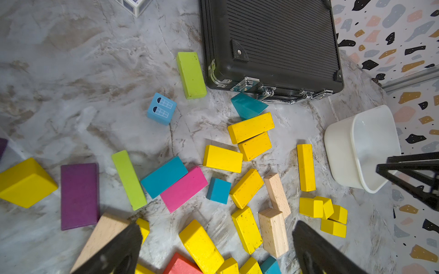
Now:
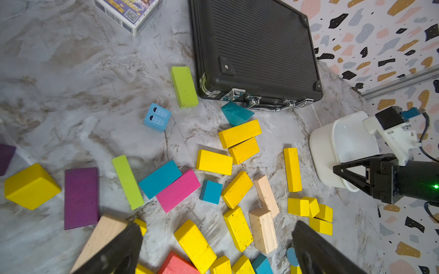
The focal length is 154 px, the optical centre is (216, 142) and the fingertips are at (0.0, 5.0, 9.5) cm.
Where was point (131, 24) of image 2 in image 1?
[133, 2]
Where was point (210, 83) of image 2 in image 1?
[221, 71]
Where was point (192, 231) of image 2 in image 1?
[199, 233]
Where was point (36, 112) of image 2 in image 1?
[29, 101]
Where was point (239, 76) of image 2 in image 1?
[253, 63]
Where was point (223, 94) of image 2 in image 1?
[235, 83]
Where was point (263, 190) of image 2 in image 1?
[274, 189]
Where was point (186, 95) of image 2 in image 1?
[193, 84]
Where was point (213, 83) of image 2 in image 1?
[224, 71]
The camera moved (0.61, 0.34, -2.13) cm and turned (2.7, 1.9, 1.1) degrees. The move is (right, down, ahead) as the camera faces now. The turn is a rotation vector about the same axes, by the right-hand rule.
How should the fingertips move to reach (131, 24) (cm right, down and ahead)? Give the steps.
Match in image 1: (133, 2)
Lens distortion: small
Without the rotation = (133, 2) rotated by (-2.7, -1.9, -1.1) degrees = (127, 14)
Parallax in y = 14 - 24 = -10 px
Pixels from centre = 14 - 142 = -128 px
Depth = (focal length * move down - pixels from centre * move ahead) / parallax = (154 * 0.34 - (-128) * (-2.13)) / (-10) = (52.36 - 272.64) / (-10) = -220.28 / (-10) = 22.0 cm
Right of the camera: about -12.2 cm
Down from the camera: about -15.8 cm
Offset = (right, down, depth) - fingertips = (-12.2, -15.8, 22.0) - (0.0, 5.0, 9.5) = (-12.2, -20.8, 12.5) cm
Is that point where the fingertips would close? no
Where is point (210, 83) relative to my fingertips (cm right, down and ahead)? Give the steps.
Match in image 1: (221, 71)
Lens distortion: small
Without the rotation = (221, 71) rotated by (-2.7, -1.9, -1.1) degrees = (215, 80)
Parallax in x = 215 - 210 = 5 px, too small to triangulate
Depth by eye: about 22.8 cm
Right of the camera: about -0.9 cm
Down from the camera: about -8.2 cm
Offset = (right, down, depth) - fingertips = (-0.9, -8.2, 22.8) - (0.0, 5.0, 9.5) = (-0.9, -13.2, 13.3) cm
Is that point where the fingertips would close? no
